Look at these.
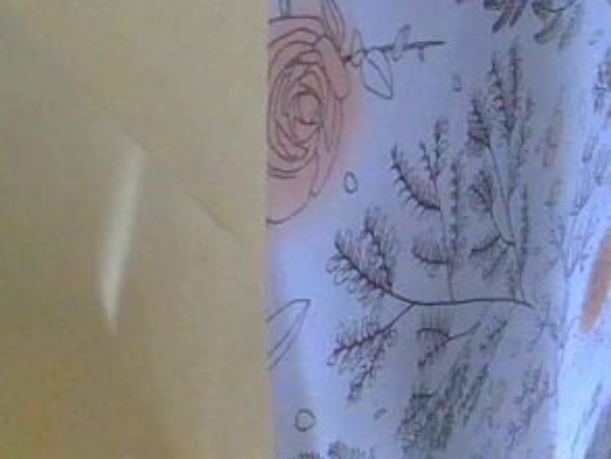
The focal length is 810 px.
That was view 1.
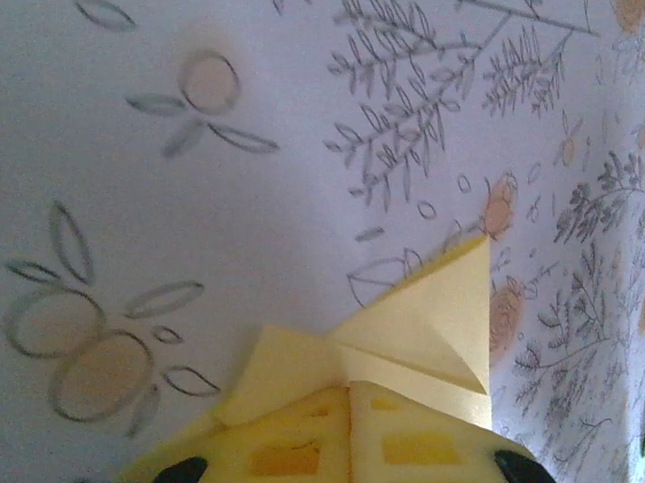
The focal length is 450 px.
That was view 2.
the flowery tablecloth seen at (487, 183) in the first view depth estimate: 17.3 centimetres
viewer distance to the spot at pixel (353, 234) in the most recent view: 8.7 centimetres
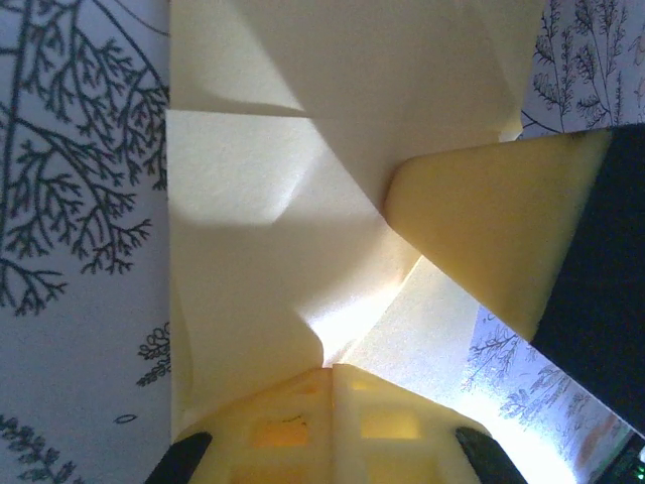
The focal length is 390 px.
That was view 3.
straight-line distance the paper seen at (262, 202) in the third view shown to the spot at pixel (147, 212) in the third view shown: 1.9 centimetres
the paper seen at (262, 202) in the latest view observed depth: 7.1 centimetres
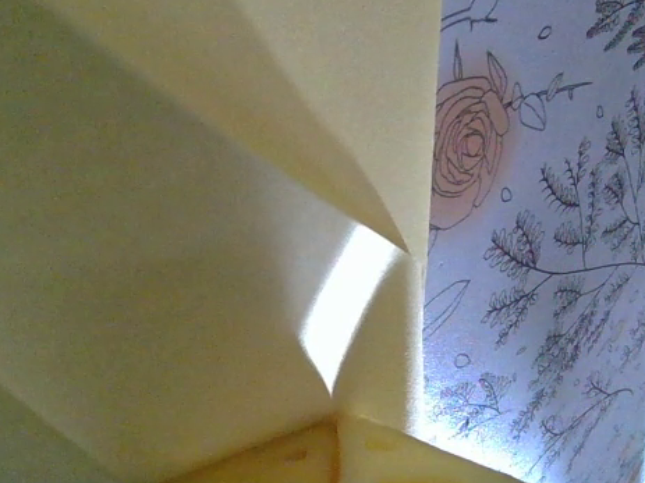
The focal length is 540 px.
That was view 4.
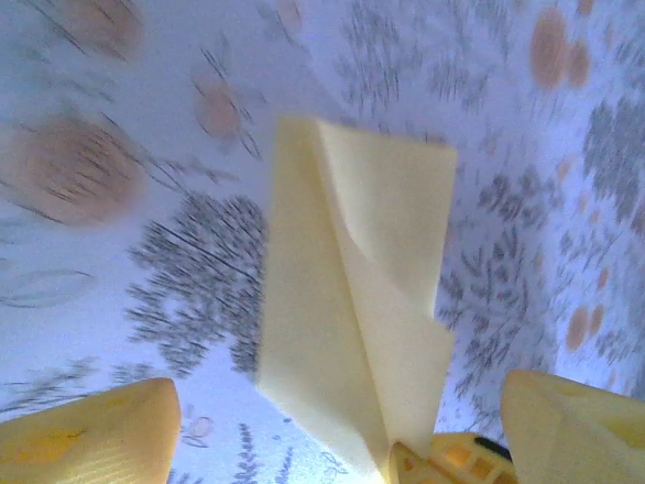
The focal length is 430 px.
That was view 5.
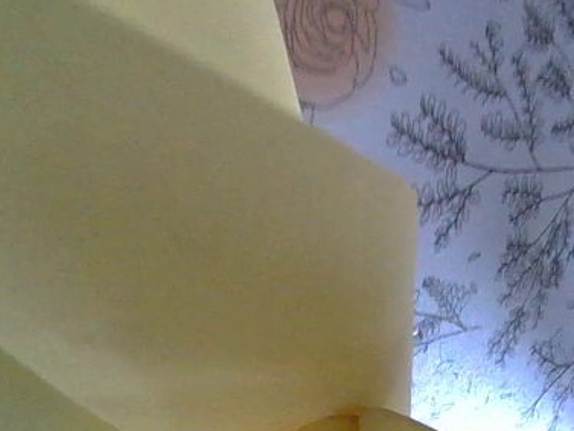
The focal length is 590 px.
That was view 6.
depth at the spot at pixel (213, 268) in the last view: 8.7 centimetres
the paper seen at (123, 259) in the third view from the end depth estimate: 5.5 centimetres
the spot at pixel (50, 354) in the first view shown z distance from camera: 7.5 centimetres
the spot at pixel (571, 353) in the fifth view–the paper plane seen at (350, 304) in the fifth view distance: 25.9 centimetres
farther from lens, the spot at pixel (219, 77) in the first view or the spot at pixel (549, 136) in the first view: The spot at pixel (549, 136) in the first view
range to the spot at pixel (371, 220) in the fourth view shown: 7.7 centimetres
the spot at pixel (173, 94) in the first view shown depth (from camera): 8.3 centimetres
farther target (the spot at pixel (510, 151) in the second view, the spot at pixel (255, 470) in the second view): The spot at pixel (510, 151) in the second view
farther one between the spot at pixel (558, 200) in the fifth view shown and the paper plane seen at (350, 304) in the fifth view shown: The spot at pixel (558, 200) in the fifth view shown
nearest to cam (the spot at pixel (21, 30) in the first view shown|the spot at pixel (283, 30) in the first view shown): The spot at pixel (21, 30) in the first view shown
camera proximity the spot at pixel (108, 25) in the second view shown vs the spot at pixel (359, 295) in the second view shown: The spot at pixel (108, 25) in the second view shown
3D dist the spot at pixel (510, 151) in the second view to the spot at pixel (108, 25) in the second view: 10.4 centimetres
